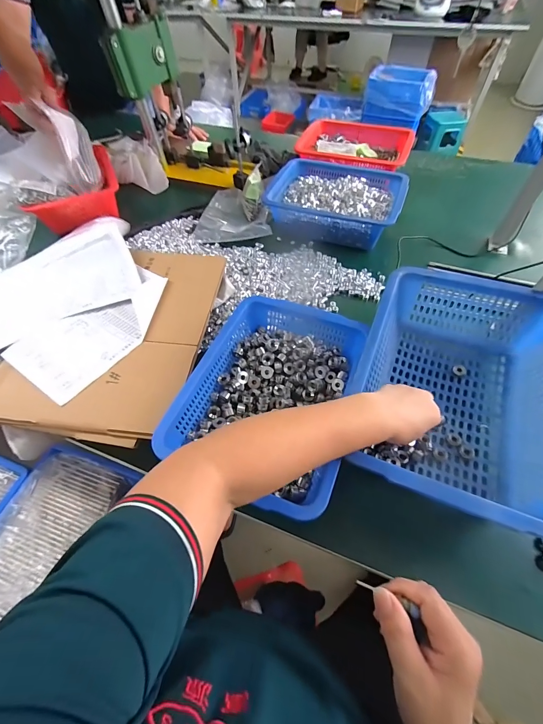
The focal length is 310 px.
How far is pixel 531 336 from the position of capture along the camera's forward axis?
19.80 inches

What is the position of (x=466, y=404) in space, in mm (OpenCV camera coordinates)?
(318, 69, 514)

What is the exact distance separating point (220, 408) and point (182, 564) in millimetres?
281

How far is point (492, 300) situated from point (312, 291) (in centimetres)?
31.9

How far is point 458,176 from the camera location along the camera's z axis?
3.143 ft

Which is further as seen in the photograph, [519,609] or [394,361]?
[394,361]

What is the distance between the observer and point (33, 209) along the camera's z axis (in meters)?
0.733

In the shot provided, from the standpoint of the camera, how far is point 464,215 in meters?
0.817

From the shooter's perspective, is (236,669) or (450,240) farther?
(450,240)

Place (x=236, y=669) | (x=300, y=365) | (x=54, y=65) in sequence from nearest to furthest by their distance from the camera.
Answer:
1. (x=236, y=669)
2. (x=300, y=365)
3. (x=54, y=65)

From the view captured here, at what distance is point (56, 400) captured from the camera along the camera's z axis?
1.525ft

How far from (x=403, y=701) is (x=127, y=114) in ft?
6.100

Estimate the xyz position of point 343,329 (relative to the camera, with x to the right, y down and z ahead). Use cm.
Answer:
(11.9, -5.5, 52.4)

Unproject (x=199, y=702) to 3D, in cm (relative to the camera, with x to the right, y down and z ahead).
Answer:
(-4.5, 21.3, 19.6)

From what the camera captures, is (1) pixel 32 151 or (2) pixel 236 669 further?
(1) pixel 32 151

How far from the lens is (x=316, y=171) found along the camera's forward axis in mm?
837

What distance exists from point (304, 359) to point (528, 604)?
1.335ft

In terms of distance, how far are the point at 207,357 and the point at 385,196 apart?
621 millimetres

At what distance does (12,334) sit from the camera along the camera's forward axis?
0.578m

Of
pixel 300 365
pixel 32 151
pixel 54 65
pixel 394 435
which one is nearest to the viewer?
pixel 394 435

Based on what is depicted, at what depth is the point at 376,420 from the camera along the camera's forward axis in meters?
0.334

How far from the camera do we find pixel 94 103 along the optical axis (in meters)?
1.283

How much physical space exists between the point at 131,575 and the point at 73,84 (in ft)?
5.673
